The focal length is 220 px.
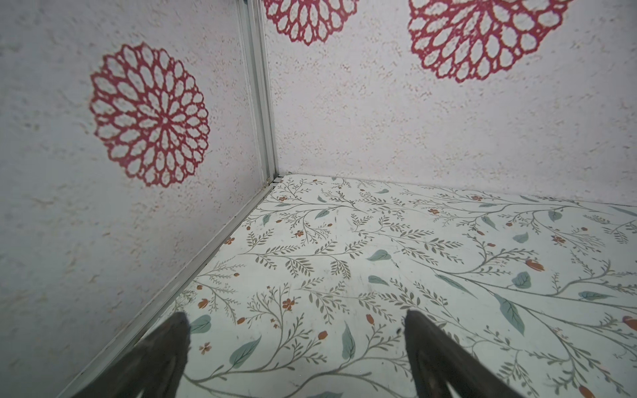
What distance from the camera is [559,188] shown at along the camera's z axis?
1.271ft

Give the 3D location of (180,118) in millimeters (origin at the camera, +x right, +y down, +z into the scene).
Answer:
(-182, -109, 333)

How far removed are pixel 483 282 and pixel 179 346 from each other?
0.29m

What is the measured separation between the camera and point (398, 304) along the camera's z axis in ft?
0.75

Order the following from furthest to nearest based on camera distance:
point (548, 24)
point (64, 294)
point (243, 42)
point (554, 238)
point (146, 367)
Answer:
point (243, 42)
point (548, 24)
point (554, 238)
point (64, 294)
point (146, 367)

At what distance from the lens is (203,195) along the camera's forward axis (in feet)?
1.27

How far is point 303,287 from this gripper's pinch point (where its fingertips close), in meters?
0.17

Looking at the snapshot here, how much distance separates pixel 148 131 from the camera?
0.954 feet

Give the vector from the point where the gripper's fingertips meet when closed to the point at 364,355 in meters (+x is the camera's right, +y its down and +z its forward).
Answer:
(0.053, 0.079, 0.099)

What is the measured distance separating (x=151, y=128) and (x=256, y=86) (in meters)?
0.25

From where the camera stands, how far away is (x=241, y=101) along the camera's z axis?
1.506ft

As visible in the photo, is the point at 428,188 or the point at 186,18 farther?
the point at 428,188

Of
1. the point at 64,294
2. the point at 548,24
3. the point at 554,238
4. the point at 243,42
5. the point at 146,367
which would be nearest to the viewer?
the point at 146,367

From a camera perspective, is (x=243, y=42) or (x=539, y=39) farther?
(x=243, y=42)

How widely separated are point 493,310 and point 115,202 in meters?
0.42

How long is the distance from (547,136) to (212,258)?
57.2cm

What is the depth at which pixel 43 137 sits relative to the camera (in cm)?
20.3

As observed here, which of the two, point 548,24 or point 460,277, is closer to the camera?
point 460,277

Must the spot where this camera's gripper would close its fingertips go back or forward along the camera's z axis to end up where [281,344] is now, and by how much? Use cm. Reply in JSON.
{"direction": "forward", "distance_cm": 11.1}

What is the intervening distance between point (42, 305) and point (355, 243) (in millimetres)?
339

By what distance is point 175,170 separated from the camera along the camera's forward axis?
33.3 centimetres

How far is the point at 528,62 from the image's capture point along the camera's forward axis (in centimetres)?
33.8

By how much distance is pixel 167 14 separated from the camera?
295mm

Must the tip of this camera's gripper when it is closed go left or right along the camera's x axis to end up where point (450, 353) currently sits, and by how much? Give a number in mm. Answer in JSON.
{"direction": "right", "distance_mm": 46}

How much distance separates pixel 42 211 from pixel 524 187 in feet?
2.21

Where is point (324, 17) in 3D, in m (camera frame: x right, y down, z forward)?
(0.039, -0.302, 0.400)

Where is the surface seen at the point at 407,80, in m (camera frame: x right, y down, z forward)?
(0.187, -0.197, 0.400)
